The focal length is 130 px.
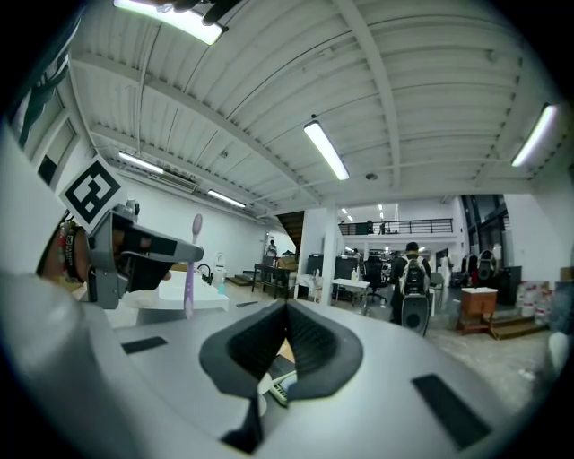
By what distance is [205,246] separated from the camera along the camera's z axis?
4159 millimetres

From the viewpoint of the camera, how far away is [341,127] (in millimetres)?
1503

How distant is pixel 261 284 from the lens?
4.32 m

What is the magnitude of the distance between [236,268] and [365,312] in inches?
174.68

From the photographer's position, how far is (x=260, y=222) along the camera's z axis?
5357 mm

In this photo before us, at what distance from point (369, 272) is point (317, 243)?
1.81m

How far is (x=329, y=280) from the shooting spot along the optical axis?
2.82m

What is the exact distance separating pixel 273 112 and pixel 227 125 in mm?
690

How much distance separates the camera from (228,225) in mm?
4790

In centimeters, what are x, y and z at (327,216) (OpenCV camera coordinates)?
(98.4, -36.8, 327.6)

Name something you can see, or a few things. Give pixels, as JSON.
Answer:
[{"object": "brush", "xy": [190, 270]}]

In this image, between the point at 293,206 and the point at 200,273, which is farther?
the point at 293,206

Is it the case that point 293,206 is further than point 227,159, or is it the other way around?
point 293,206

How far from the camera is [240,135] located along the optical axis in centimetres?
171.7

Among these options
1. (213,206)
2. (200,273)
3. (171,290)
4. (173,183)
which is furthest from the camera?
(213,206)

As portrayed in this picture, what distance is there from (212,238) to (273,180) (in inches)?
116.46

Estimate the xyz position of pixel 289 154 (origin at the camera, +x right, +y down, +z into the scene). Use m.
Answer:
(0.018, -1.356, 2.203)

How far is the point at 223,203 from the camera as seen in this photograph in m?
4.50
